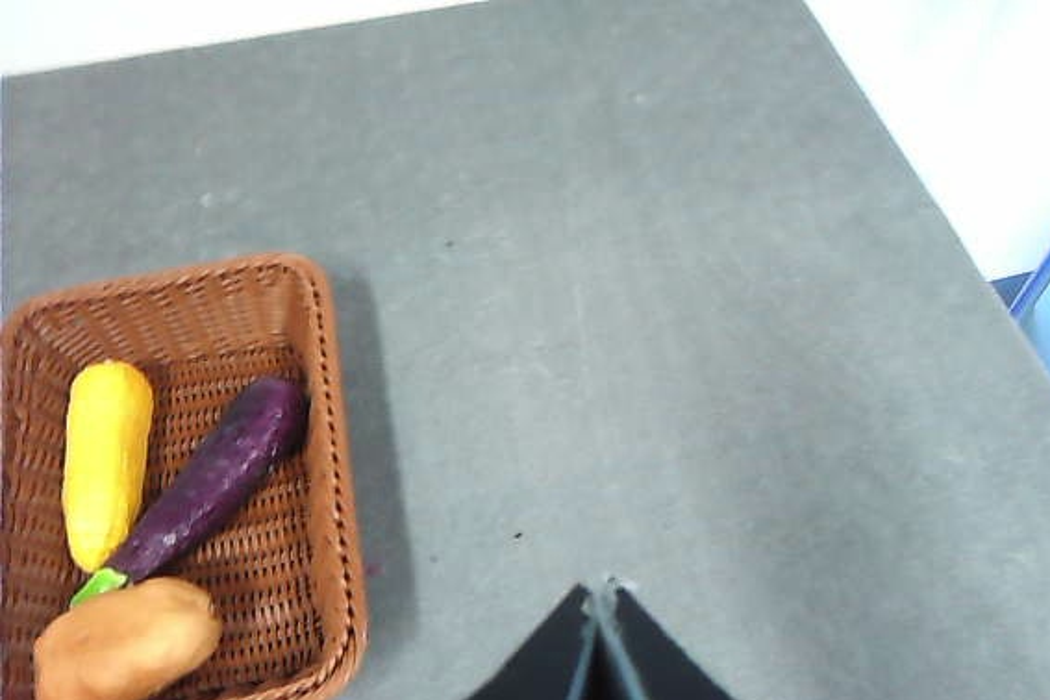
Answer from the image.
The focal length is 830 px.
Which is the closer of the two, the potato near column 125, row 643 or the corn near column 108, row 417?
Should be the potato.

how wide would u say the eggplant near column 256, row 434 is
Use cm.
Around 3.4 cm, I'd say.

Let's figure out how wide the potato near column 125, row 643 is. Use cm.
It's about 5.5 cm across.

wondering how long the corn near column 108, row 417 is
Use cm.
12.5 cm.

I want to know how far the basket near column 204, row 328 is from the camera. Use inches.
Around 21.0 in.

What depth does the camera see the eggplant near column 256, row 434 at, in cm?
Roughly 47.7 cm from the viewpoint.

